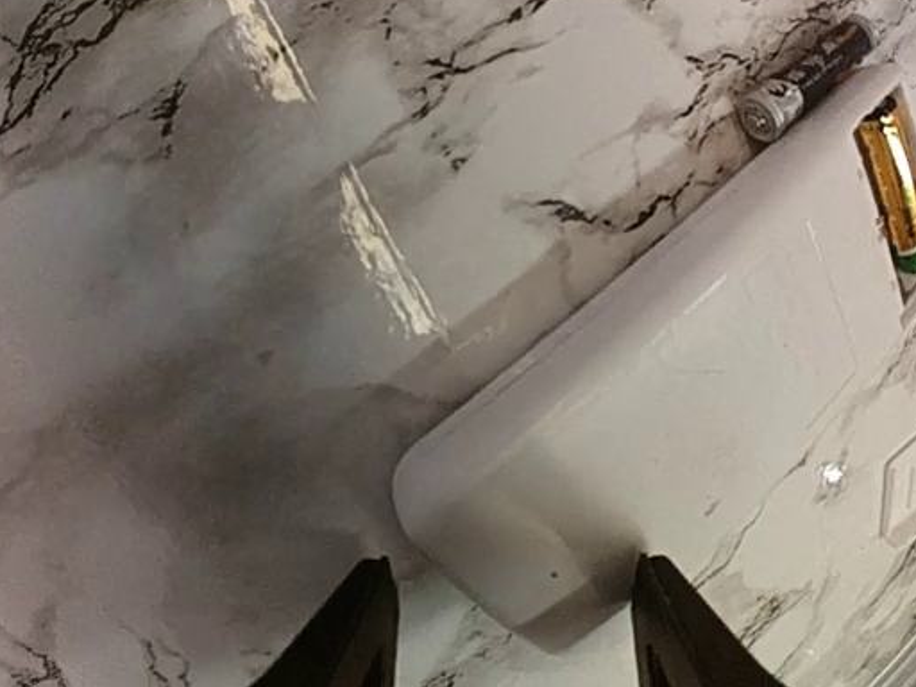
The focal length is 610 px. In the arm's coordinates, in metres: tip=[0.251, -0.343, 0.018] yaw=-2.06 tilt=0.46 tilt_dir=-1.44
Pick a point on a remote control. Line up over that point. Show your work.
Remote control: at (695, 389)
Where the gripper would land: (515, 587)
Offset right in the image ≈ 0.030 m
Offset up in the image ≈ 0.034 m
Image right, in the arm's axes = (cos(yaw), sin(yaw)) = (cos(-2.06), sin(-2.06)) = (-0.470, -0.883)
Image up, in the arm's axes = (-sin(yaw), cos(yaw)) = (0.883, -0.470)
Move = offset right × image right + offset up × image up = 0.030 × (-0.470, -0.883) + 0.034 × (0.883, -0.470) = (0.016, -0.042) m
Target = tip + move = (0.251, -0.343) + (0.016, -0.042) = (0.267, -0.385) m
Length of the move = √(0.016² + (-0.042)²) = 0.045 m
Already lined up (within 0.02 m)? 0.045 ≥ 0.02, so no
